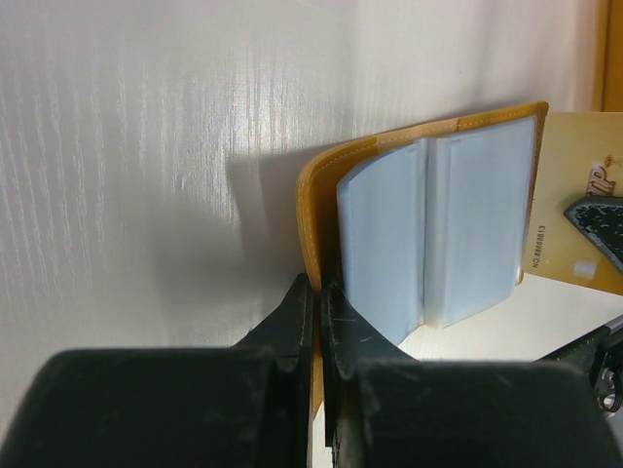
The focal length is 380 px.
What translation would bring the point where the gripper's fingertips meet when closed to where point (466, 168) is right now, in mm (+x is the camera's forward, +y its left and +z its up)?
(10, -62, 47)

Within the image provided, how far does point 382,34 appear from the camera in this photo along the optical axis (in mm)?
135

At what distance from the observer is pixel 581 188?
0.17 m

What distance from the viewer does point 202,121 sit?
111 mm

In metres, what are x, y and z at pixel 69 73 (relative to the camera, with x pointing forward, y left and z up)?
(0.091, 0.060, 0.039)

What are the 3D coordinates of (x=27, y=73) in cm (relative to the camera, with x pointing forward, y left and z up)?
(8.7, 6.7, 3.7)

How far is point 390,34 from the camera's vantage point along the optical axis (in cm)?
13.7

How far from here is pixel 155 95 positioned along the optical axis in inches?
4.04

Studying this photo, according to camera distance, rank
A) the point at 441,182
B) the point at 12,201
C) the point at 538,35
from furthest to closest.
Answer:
the point at 538,35 > the point at 441,182 > the point at 12,201

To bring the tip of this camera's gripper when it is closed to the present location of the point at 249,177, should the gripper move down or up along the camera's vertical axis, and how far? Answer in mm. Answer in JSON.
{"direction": "up", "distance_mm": 38}

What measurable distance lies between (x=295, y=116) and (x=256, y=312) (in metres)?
0.07

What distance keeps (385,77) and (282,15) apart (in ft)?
0.15

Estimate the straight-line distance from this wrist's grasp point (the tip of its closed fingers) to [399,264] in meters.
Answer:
0.03

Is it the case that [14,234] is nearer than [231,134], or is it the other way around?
[14,234]

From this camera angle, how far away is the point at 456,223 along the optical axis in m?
0.17

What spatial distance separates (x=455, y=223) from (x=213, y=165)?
0.10 m

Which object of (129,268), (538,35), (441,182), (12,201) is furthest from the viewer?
(538,35)

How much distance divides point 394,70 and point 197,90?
0.07 m

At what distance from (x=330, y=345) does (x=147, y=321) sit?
7.0 cm

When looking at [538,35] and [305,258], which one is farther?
[538,35]

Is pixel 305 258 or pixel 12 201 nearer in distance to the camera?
pixel 12 201

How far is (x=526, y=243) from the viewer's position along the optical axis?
7.83 inches

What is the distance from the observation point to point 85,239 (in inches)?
4.10

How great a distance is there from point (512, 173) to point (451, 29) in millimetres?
70

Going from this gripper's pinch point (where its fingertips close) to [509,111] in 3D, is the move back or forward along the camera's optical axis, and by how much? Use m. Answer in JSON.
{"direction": "forward", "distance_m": 0.024}

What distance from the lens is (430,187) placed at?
0.512 feet

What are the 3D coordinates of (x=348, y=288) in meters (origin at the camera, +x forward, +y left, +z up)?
(0.127, -0.010, -0.018)
